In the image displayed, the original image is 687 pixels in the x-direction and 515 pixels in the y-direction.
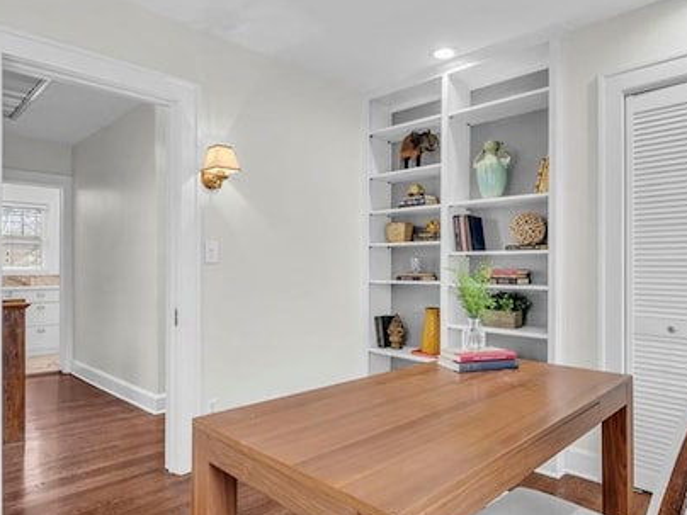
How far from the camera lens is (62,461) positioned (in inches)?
117

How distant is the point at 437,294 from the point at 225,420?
2.64 meters

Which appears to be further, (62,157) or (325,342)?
(62,157)

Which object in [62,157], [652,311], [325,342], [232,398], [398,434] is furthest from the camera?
[62,157]

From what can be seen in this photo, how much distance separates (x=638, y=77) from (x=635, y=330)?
128 centimetres

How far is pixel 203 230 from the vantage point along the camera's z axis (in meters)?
2.88

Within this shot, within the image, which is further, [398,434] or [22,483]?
[22,483]

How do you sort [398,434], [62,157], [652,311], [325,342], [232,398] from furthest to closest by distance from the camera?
[62,157]
[325,342]
[232,398]
[652,311]
[398,434]

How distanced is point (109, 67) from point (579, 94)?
2.44m

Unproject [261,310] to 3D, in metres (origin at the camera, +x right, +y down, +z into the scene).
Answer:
(-0.51, 0.33, 3.17)

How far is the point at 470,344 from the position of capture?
1.90 meters

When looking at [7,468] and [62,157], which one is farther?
[62,157]

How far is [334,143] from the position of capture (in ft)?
11.9

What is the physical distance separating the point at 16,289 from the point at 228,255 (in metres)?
4.86

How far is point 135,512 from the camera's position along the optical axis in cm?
233

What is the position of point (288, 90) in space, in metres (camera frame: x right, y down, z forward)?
(-0.35, -1.08, 3.34)

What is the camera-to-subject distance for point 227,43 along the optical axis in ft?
9.92

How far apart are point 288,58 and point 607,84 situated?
1.87m

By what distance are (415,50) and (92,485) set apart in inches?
120

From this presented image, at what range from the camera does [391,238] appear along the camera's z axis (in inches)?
151

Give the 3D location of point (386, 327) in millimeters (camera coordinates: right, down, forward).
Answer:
(338, 536, 3840)

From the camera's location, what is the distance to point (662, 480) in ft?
3.16

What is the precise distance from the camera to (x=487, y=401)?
137cm
